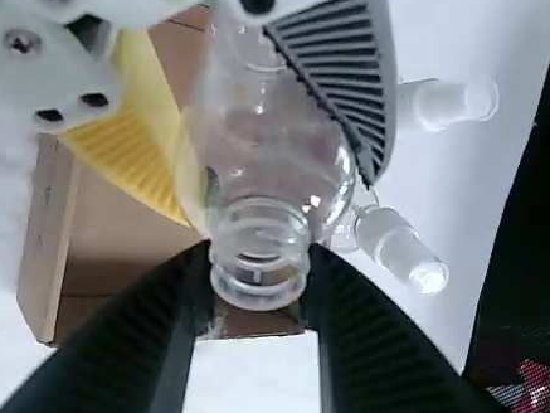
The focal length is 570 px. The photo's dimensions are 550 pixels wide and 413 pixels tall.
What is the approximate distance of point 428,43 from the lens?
449 mm

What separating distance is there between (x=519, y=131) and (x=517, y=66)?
62 millimetres

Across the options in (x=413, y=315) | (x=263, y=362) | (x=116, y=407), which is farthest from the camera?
(x=413, y=315)

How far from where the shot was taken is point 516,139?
557 mm

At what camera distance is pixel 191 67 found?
32.3 centimetres

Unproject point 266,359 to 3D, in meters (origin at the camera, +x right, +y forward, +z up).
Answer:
(-0.006, 0.400, -0.107)

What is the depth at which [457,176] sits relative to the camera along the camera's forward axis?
505mm

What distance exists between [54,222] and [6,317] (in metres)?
0.076

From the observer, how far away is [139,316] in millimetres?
104

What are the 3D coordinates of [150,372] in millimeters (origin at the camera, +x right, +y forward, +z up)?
(-20, 91, -26)

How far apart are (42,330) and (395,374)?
207mm

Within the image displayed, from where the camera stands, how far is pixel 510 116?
542 millimetres

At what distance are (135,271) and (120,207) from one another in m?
0.039

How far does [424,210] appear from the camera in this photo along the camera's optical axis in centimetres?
48.5

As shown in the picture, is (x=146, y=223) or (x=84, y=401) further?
(x=146, y=223)

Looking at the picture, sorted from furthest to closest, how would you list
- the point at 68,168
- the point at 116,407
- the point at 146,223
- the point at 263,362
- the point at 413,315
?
1. the point at 413,315
2. the point at 263,362
3. the point at 146,223
4. the point at 68,168
5. the point at 116,407

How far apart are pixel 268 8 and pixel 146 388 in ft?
0.225

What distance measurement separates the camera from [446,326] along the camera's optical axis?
535 millimetres

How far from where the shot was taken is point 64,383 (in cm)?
8.6

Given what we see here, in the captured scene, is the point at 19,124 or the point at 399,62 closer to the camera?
the point at 19,124

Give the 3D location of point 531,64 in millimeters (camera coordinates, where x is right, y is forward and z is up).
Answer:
(242, 550, 134)

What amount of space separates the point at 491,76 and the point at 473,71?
2.8 cm

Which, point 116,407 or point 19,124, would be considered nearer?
point 116,407
